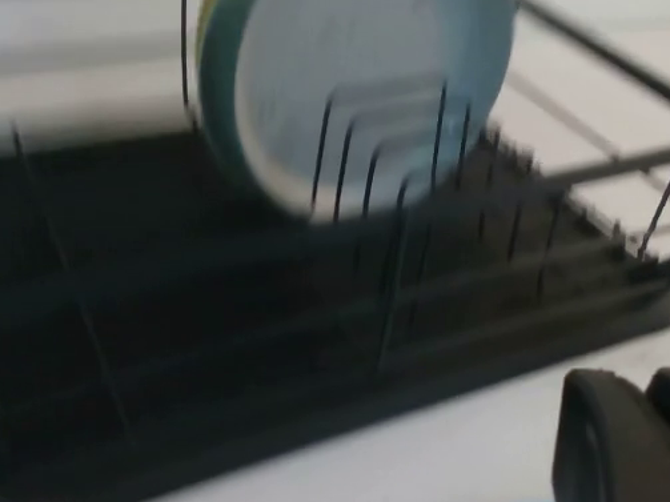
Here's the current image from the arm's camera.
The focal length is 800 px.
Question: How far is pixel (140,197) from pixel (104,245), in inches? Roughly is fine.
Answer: That's roughly 2 in.

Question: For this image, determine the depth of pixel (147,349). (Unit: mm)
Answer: It's about 435 mm away.

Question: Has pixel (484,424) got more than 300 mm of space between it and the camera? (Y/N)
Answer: Y.

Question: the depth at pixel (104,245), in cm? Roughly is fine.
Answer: It's 50 cm away.

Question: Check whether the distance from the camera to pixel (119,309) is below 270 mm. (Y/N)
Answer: N.

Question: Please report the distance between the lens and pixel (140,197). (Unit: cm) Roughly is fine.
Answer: That's 54 cm.

